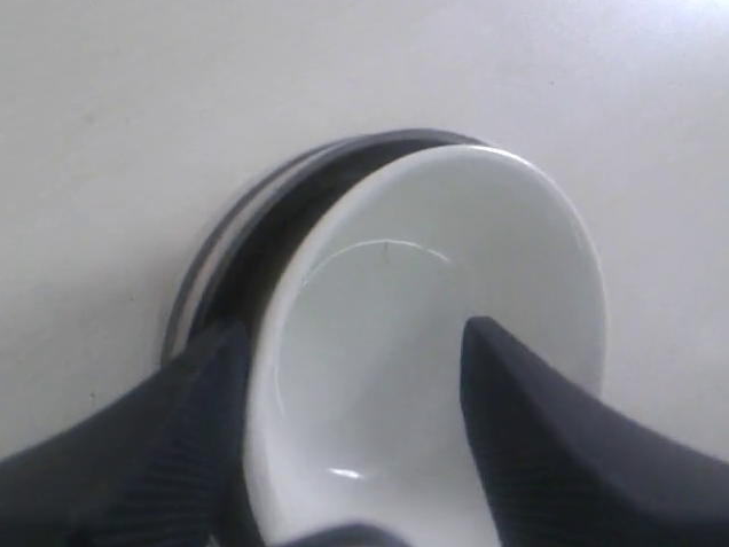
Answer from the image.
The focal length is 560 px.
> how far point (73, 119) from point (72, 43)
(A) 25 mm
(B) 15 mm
(A) 25 mm
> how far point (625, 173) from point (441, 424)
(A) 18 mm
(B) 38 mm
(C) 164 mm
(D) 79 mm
(C) 164 mm
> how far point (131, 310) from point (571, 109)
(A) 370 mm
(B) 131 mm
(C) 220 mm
(C) 220 mm
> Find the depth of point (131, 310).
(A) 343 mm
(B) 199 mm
(B) 199 mm
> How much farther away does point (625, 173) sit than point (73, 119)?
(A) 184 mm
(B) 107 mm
(B) 107 mm
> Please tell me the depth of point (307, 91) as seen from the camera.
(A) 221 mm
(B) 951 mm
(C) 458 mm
(A) 221 mm
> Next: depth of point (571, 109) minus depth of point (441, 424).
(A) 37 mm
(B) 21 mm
(A) 37 mm
